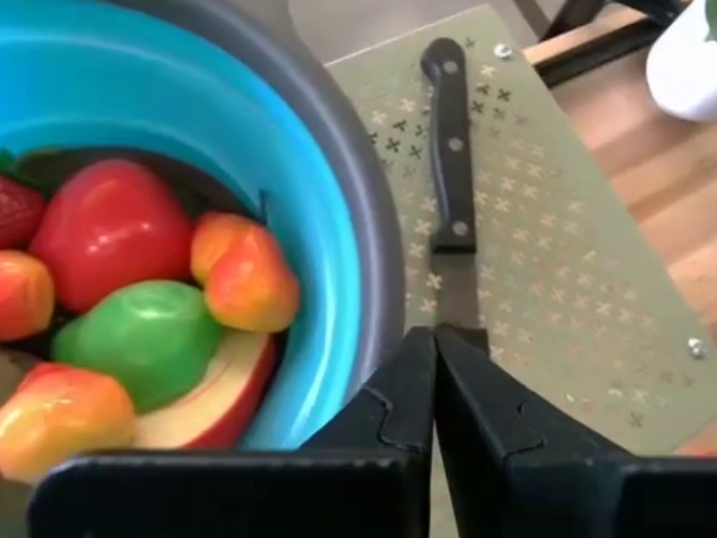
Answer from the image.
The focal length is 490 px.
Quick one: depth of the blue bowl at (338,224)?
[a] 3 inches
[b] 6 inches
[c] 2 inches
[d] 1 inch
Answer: [b] 6 inches
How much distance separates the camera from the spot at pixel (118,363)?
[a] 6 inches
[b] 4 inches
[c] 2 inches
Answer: [a] 6 inches
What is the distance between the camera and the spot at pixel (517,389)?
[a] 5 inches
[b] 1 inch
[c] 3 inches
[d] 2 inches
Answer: [c] 3 inches
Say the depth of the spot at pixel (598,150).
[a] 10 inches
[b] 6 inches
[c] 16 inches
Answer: [c] 16 inches
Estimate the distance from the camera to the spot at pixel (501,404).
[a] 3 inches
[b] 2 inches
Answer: [a] 3 inches
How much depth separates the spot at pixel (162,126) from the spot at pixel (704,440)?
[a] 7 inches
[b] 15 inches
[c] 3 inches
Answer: [a] 7 inches
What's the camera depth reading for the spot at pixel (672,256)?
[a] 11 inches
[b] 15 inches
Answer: [b] 15 inches
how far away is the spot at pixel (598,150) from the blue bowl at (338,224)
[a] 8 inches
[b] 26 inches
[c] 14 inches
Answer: [c] 14 inches
